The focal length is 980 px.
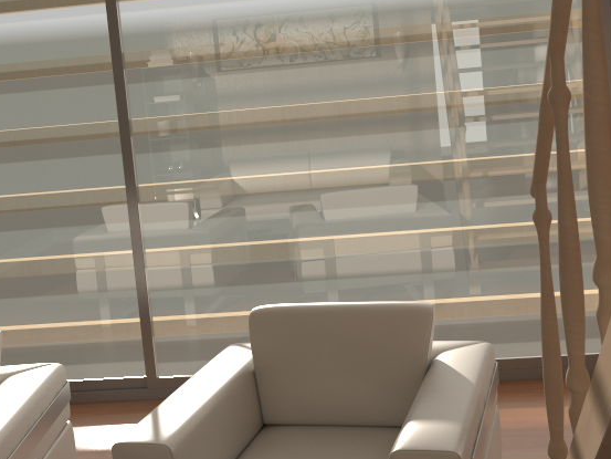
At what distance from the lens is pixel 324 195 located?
439 centimetres

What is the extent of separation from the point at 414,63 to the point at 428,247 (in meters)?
0.82

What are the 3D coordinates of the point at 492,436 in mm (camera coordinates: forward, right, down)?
(2886, 539, 595)

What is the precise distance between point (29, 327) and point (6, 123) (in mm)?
971

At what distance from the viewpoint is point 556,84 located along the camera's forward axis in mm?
2148

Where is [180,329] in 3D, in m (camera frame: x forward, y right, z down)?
(4.56, -0.58, 0.46)

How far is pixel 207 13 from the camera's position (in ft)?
14.1

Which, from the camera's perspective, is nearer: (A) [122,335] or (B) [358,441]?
(B) [358,441]

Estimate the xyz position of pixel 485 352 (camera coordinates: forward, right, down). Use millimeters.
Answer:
(2984, 541, 367)

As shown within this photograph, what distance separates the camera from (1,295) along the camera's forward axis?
4.64 meters

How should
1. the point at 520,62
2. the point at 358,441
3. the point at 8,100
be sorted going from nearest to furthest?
1. the point at 358,441
2. the point at 520,62
3. the point at 8,100

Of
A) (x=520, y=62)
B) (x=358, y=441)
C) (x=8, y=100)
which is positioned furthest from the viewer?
(x=8, y=100)

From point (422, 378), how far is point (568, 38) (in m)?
1.95

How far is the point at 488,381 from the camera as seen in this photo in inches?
113

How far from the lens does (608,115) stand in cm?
174

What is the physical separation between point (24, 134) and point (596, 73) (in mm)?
3317

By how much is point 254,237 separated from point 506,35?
142 cm

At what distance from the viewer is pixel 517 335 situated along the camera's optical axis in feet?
14.5

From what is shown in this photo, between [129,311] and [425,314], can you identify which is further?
[129,311]

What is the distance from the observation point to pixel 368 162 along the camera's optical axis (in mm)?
4344

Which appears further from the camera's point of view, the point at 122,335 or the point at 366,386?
the point at 122,335

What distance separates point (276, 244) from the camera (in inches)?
175

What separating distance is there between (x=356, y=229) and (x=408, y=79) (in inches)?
27.8
